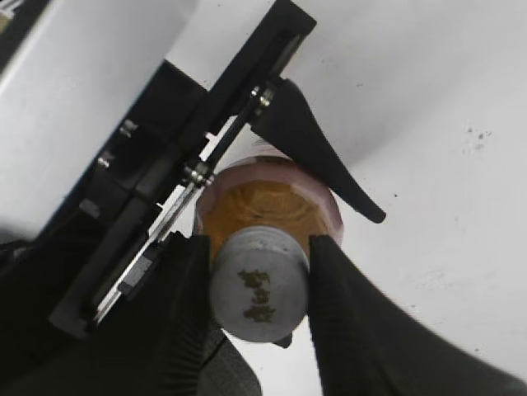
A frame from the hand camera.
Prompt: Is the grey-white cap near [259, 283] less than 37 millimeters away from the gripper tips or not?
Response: Yes

